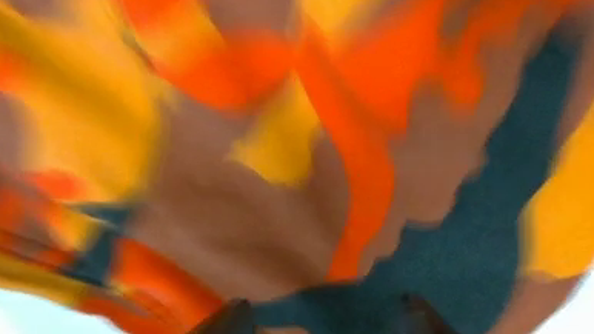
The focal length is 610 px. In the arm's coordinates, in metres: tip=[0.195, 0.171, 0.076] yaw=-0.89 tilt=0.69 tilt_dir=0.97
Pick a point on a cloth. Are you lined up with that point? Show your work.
Cloth: pixel (319, 88)
Going straight down, the gripper lands at: (366, 257)
Gap right in the picture ≈ -0.011 m
Gap up in the picture ≈ 0.053 m
Picture right, in the arm's axes = (cos(yaw), sin(yaw)) = (cos(-0.89), sin(-0.89)) = (0.629, -0.777)
Picture up, in the arm's axes = (-sin(yaw), cos(yaw)) = (0.777, 0.629)
Move = gap right * picture right + gap up * picture up = -0.011 * (0.629, -0.777) + 0.053 * (0.777, 0.629) = (0.034, 0.042) m
Goal = tip + move = (0.195, 0.171) + (0.034, 0.042) = (0.229, 0.213) m
Length of the move = sqrt(0.034^2 + 0.042^2) = 0.054 m
Lined up (within 0.02 m)? 0.054 >= 0.02, so no
